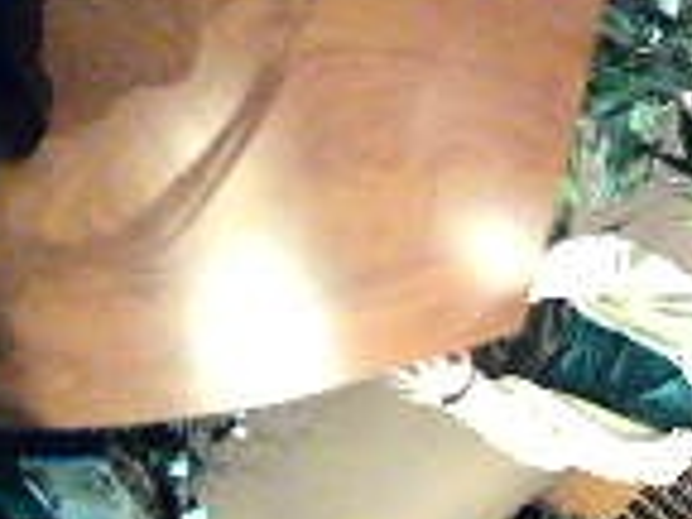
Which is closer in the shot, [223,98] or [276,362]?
[223,98]

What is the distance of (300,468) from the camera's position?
1.611 m

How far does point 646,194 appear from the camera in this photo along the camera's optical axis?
1.679 meters

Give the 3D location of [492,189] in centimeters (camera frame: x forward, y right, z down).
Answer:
(27.9, 12.0, -5.7)

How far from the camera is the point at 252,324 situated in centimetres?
26.6

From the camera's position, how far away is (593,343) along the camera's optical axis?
0.635m

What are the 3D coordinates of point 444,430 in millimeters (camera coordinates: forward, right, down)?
(1892, 488, 962)

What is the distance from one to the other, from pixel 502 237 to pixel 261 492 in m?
1.806

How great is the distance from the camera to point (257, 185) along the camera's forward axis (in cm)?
22.2

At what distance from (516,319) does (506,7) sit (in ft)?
1.049

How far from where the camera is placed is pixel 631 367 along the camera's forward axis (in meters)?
0.569

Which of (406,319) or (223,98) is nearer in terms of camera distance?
(223,98)

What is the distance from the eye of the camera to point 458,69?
22.0 cm

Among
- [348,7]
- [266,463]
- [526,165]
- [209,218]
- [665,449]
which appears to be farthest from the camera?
[266,463]

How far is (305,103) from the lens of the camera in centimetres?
20.6

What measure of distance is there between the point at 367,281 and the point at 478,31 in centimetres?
20.2

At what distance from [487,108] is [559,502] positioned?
194.05 inches

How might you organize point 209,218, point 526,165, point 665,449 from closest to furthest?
point 209,218 → point 526,165 → point 665,449

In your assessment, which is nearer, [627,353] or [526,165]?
[526,165]

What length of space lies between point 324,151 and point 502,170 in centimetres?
15.0

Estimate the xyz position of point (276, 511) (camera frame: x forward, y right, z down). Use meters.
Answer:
(1.725, -0.438, 1.275)

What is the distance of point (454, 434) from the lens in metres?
1.964

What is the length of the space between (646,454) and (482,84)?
762mm
